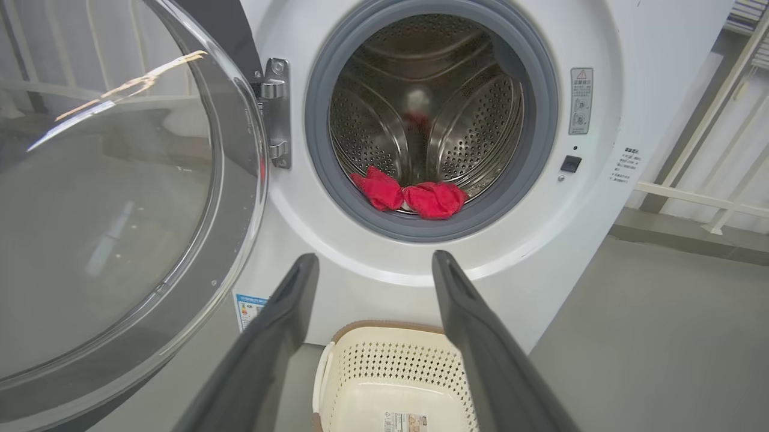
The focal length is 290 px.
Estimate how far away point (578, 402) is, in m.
0.621
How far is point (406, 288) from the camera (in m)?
0.524
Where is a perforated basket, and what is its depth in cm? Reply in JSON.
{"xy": [391, 380], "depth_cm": 57.4}
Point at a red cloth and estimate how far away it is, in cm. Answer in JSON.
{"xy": [436, 200], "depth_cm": 49.8}
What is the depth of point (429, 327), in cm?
54.2
